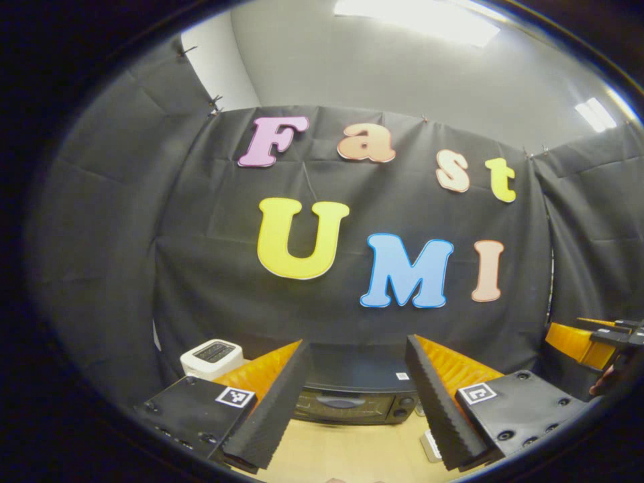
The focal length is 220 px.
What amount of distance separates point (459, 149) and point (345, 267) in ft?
2.112

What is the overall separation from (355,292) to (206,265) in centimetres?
51.1

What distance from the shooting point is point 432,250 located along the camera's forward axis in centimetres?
57.4

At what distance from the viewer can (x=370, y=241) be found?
59.0cm

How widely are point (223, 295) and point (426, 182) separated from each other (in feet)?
2.574

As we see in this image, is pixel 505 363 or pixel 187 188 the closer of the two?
pixel 505 363

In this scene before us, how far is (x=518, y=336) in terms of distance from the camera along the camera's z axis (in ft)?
1.283

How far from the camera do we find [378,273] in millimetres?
585

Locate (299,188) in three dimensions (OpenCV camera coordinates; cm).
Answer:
(-7.3, -18.8, 65.1)

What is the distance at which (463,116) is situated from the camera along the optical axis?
2.201 ft

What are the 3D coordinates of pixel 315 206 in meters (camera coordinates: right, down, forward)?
(-0.020, -0.118, 0.627)

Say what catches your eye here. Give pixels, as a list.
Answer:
- counter [353, 449]
- electric oven [353, 393]

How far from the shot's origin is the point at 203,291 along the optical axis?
2.174ft

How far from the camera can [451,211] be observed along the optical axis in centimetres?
58.5

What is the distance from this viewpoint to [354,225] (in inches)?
24.33

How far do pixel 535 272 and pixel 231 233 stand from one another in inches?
40.25
